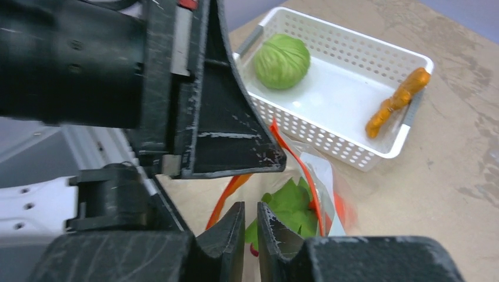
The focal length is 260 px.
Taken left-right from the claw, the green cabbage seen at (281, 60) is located 53 mm to the right.
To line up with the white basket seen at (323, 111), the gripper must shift right.
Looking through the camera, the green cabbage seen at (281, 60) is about 428 mm away.
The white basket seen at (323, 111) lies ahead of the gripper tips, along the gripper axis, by 304 mm.
